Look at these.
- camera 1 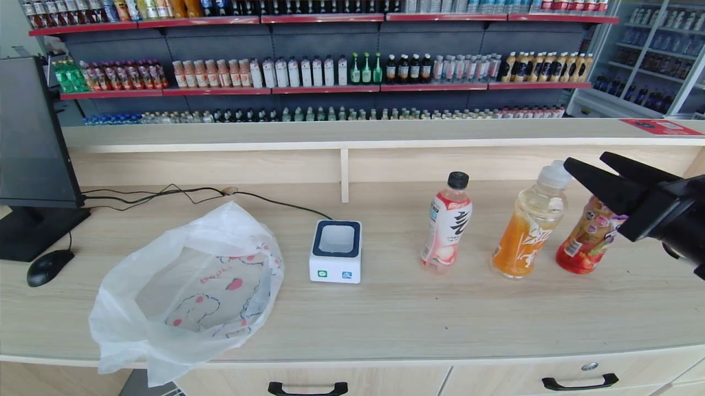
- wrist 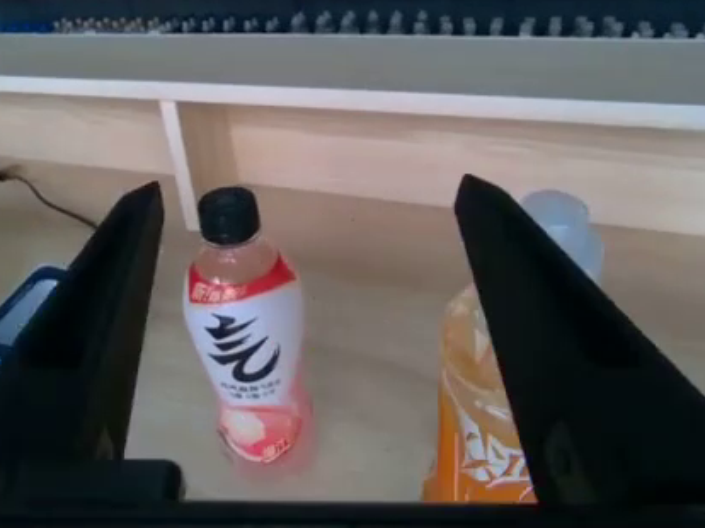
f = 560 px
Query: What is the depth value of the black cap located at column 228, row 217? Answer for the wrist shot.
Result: 260 mm
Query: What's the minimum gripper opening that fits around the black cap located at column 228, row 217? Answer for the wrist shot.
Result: 28 mm
